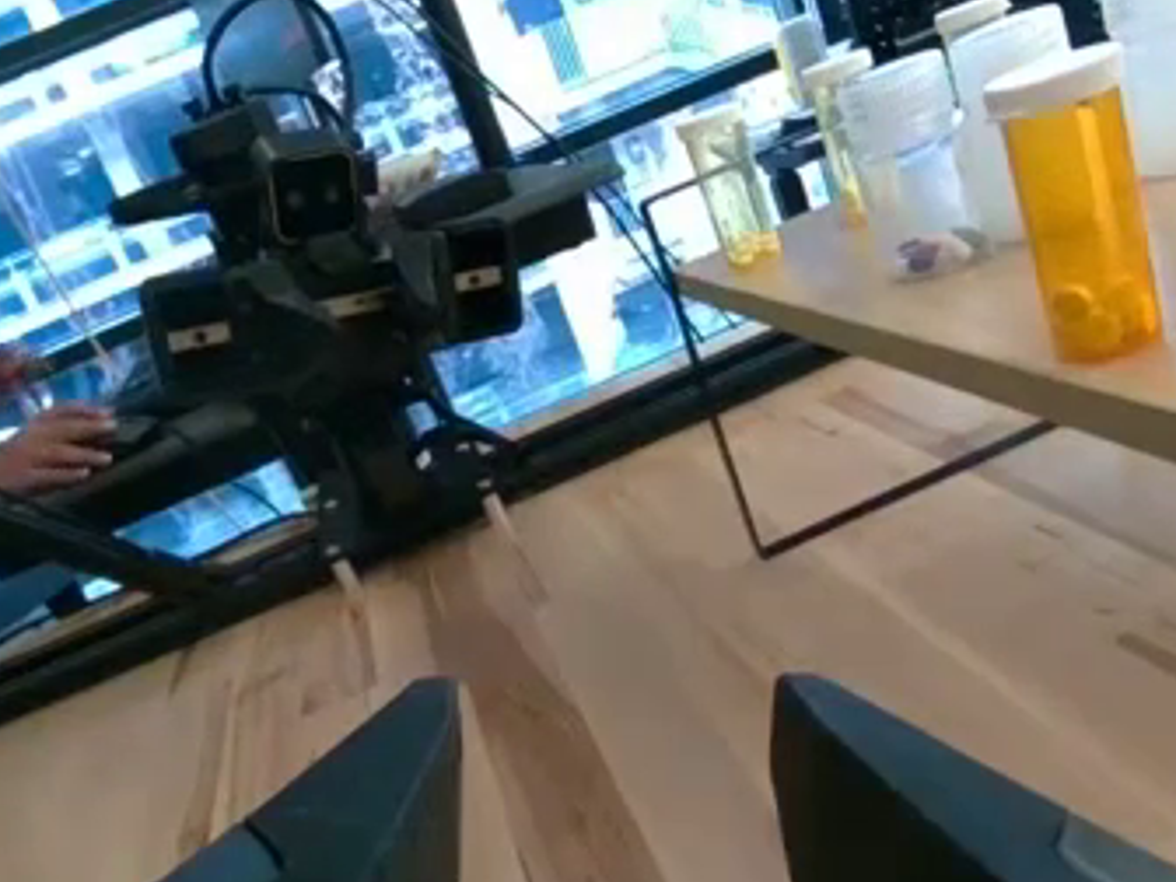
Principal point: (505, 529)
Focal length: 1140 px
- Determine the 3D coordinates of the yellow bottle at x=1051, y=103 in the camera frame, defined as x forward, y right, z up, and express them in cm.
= 22.0, 10.3, 8.3
